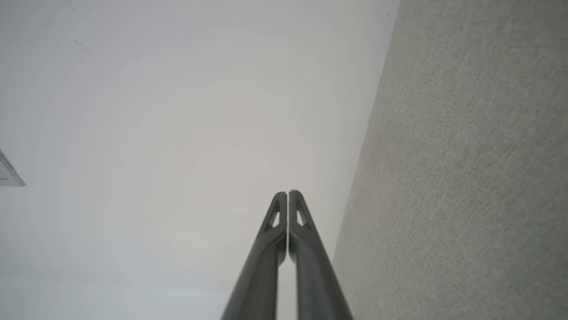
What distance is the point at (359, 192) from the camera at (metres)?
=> Roughly 0.41 metres.
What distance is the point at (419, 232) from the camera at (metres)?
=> Maybe 0.21 metres.
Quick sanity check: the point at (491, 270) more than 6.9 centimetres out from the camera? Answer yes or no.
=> Yes.
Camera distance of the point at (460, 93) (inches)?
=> Its depth is about 7 inches.
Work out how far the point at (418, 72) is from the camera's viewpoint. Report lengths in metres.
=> I'd say 0.23 metres.
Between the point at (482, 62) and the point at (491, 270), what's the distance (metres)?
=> They're about 0.14 metres apart.
